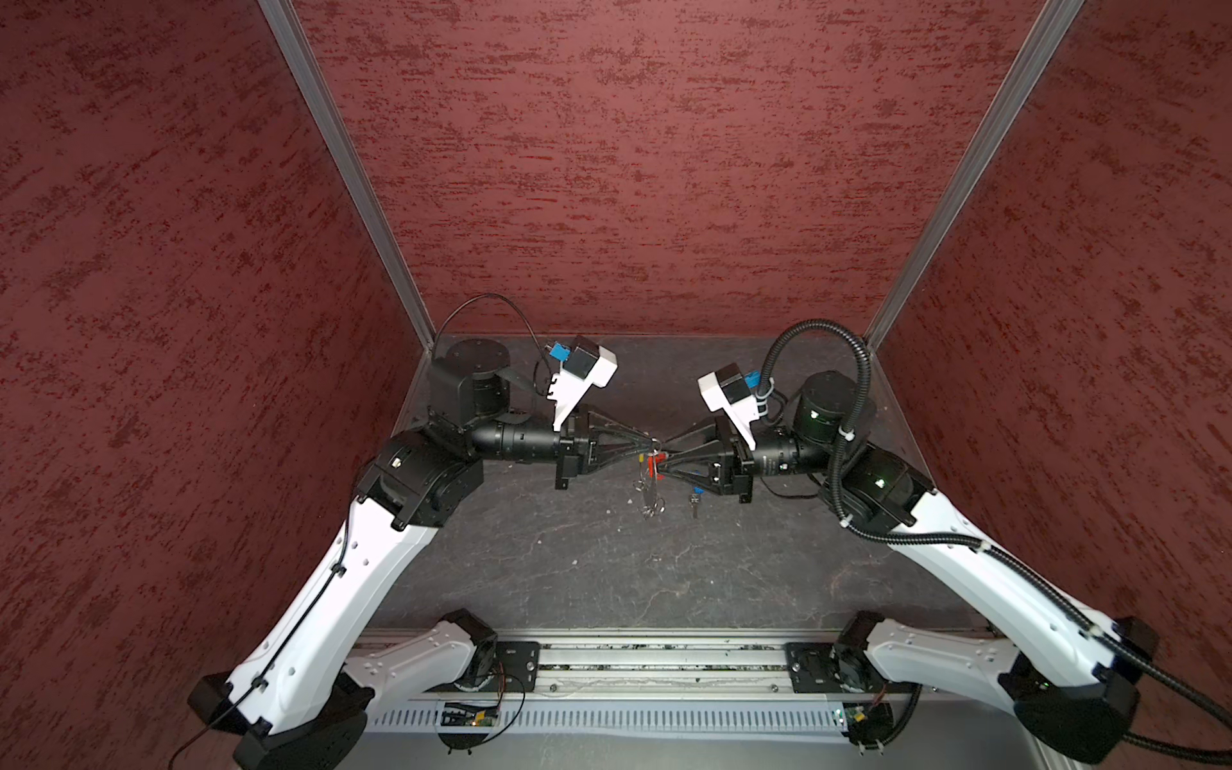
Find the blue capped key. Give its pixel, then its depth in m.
(697, 491), 0.951 m
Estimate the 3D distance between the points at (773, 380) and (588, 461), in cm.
21.7
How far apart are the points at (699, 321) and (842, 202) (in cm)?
42.6
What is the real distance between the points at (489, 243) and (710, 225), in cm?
49.4
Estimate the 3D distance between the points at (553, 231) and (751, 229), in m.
0.433
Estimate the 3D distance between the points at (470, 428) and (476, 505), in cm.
57.6
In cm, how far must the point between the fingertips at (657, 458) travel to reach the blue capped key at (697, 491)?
44.1
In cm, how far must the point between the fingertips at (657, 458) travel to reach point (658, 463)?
1.4
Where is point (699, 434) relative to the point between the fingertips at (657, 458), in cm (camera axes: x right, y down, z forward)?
5.0, -2.9, 0.0
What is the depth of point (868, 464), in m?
0.494
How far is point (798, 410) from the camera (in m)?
0.493
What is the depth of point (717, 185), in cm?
94.0
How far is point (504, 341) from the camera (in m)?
1.225
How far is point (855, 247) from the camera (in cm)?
105.9
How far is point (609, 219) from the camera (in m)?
0.996
